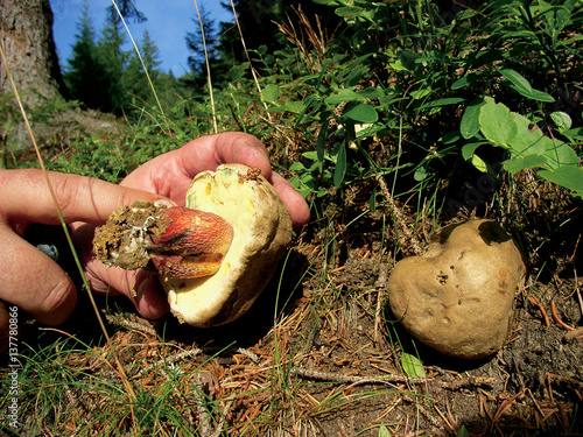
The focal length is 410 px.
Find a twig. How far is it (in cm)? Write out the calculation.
Position in the image: (383, 379)
Edge pixels: (292, 372), (490, 383)
Size in the image = sqrt((490 - 292)^2 + (383 - 372)^2) = 198 px
Physical size: about 9.8 cm
Depth = focal length * physical size / size in the image = 410 * 9.8 / 198 = 20.3 cm
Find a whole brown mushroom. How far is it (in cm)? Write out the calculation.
Position in the image: (459, 289)
Edge pixels: (422, 342), (503, 230)
Size in the image = sqrt((503 - 422)^2 + (342 - 230)^2) = 138 px
Physical size: about 6.2 cm
Depth = focal length * physical size / size in the image = 410 * 6.2 / 138 = 18.4 cm
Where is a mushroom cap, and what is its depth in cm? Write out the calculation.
Position in the image: (244, 249)
Edge pixels: (206, 326), (258, 169)
Size in the image = sqrt((258 - 206)^2 + (326 - 169)^2) = 165 px
Physical size: about 7.7 cm
Depth = focal length * physical size / size in the image = 410 * 7.7 / 165 = 19.1 cm
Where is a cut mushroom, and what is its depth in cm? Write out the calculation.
Position in the image: (205, 244)
Edge pixels: (100, 260), (289, 227)
Size in the image = sqrt((289 - 100)^2 + (260 - 227)^2) = 192 px
Physical size: about 8.9 cm
Depth = focal length * physical size / size in the image = 410 * 8.9 / 192 = 19.0 cm
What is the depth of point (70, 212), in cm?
21.6
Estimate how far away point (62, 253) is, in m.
0.242
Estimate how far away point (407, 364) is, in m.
0.202
